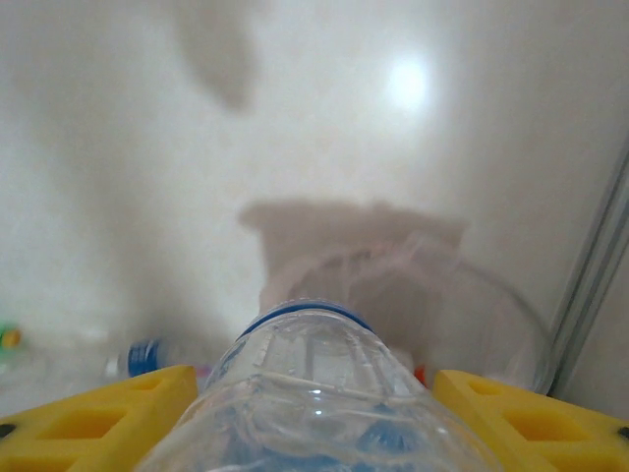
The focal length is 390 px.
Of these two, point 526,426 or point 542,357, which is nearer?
point 526,426

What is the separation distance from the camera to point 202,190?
21.26 inches

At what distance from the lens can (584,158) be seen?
476 mm

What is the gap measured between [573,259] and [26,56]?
768mm

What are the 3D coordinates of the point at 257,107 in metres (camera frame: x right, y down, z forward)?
(-0.069, -0.161, 0.474)

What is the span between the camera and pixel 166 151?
1.686 ft

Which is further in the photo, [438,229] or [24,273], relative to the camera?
[24,273]

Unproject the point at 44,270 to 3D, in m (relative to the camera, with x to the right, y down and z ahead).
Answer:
(-0.455, 0.053, 0.647)

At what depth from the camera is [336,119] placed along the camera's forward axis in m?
0.47

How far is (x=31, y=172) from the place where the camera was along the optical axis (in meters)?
0.55

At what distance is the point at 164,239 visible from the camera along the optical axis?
591 mm

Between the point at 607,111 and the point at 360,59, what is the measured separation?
29.5 cm

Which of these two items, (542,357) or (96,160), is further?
(96,160)

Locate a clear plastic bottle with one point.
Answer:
(314, 378)

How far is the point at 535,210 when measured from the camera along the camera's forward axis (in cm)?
51.7

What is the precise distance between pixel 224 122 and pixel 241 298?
29.0cm

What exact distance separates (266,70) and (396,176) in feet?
0.68

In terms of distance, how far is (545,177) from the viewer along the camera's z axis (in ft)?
1.62
